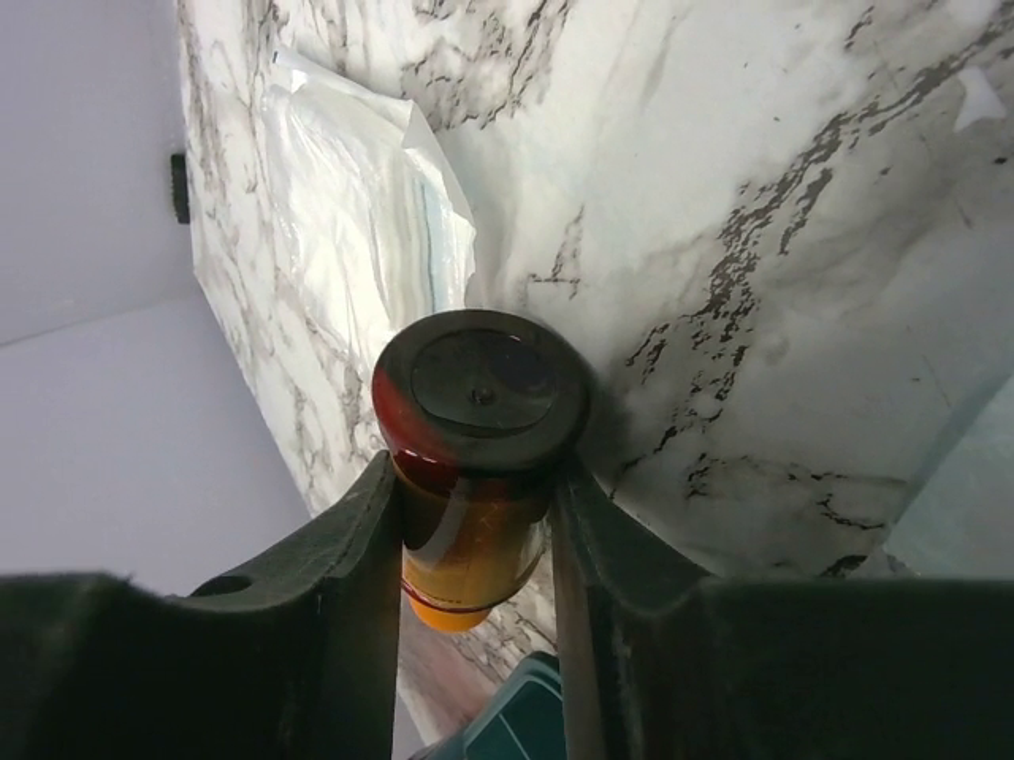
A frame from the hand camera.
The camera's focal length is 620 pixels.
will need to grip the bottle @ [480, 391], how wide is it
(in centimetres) That'd be about 3.3 centimetres.
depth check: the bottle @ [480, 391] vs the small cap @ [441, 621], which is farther The small cap sits farther back.
